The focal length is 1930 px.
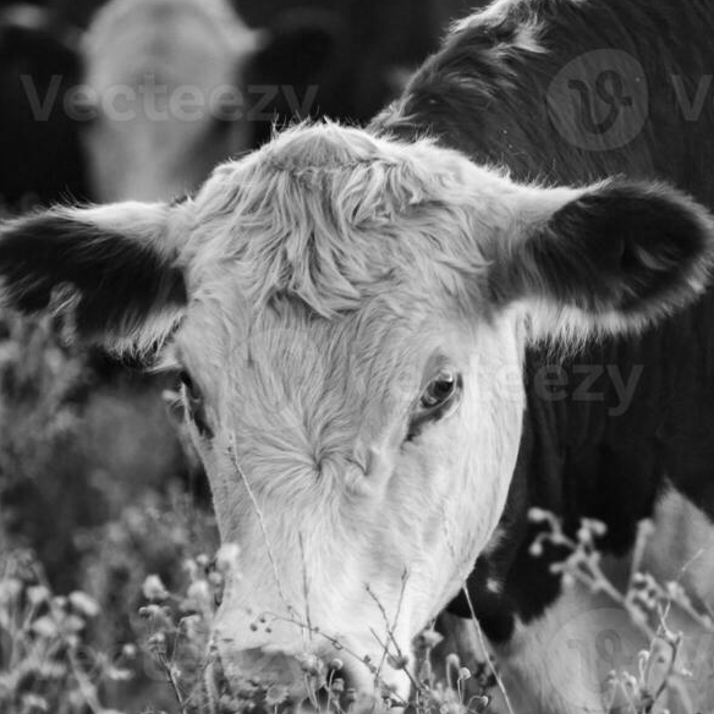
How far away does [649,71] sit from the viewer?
4.38 meters

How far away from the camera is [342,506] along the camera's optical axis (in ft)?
11.5

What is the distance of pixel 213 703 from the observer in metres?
3.22

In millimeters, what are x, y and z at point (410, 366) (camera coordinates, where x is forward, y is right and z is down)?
(3629, 100, 17)

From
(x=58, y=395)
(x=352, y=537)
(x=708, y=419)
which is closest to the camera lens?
(x=352, y=537)

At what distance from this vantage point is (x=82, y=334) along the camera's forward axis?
4.20 meters

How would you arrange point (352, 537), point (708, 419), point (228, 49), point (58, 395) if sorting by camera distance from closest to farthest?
1. point (352, 537)
2. point (708, 419)
3. point (58, 395)
4. point (228, 49)

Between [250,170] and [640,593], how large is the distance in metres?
1.22

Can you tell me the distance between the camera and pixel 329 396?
3571 millimetres

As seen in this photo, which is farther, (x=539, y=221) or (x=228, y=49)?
(x=228, y=49)

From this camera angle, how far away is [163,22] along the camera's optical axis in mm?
12601

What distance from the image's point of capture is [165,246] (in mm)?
4035

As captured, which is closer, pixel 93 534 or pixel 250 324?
pixel 250 324

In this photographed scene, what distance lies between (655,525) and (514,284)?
31.2 inches

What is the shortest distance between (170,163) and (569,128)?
7.19 metres

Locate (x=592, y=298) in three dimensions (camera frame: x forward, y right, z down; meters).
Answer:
(3.86, 0.47, -0.12)

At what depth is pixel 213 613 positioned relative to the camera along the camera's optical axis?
3514 mm

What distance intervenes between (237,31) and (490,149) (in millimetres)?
8850

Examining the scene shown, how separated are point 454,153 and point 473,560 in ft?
2.80

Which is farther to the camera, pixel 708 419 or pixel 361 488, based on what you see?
pixel 708 419

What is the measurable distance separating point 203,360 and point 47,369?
3945 millimetres

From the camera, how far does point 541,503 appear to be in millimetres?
4354

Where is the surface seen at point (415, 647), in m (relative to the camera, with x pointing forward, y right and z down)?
(3.72, 0.11, 0.56)
